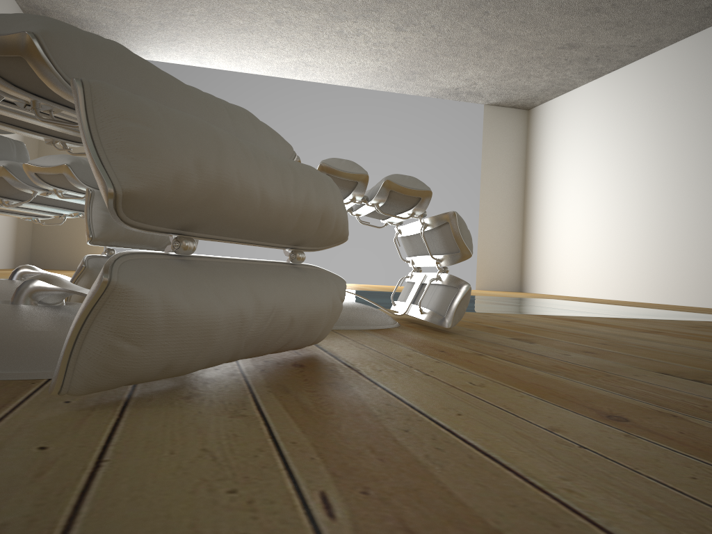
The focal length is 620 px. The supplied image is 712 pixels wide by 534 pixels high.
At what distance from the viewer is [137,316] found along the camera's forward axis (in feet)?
1.81

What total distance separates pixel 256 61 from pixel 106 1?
71.0 inches

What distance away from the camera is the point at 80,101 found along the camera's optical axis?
0.55m

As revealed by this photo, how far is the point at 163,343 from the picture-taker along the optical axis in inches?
23.2

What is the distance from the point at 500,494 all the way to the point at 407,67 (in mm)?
6821

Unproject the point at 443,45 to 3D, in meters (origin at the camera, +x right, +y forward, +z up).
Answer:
(0.88, 6.15, 2.03)

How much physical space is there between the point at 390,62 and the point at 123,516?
6.78 meters

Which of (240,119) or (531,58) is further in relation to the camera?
(531,58)

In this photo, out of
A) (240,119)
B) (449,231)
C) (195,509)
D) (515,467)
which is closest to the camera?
(195,509)

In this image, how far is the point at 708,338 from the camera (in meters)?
1.79

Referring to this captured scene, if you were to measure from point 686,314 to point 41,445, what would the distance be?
373 centimetres

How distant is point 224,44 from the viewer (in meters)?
6.46

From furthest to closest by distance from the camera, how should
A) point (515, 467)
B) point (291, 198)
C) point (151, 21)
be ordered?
1. point (151, 21)
2. point (291, 198)
3. point (515, 467)

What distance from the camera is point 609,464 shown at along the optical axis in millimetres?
474

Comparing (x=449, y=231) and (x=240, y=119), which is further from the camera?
(x=449, y=231)

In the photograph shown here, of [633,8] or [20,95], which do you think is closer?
[20,95]

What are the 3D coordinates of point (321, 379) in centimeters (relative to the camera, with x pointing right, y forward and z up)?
(-4, 77, -16)

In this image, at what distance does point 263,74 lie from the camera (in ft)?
24.1

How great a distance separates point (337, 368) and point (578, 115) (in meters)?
7.07

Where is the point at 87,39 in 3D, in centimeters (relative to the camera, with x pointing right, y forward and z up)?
(-28, 65, 22)

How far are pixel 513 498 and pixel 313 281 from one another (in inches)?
22.4

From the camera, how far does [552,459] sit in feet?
1.57

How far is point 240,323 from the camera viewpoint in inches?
27.6
